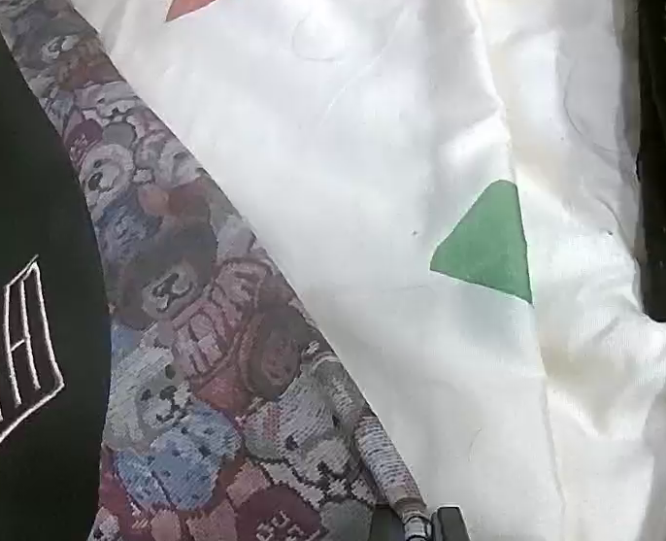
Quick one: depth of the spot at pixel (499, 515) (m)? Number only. 0.17
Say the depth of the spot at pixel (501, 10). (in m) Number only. 0.27
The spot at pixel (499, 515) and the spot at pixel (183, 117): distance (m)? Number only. 0.23
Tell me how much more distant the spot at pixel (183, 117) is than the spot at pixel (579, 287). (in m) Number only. 0.12
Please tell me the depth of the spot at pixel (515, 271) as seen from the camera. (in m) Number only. 0.21
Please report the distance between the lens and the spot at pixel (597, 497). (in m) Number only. 0.17
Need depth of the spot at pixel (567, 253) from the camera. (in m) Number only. 0.21
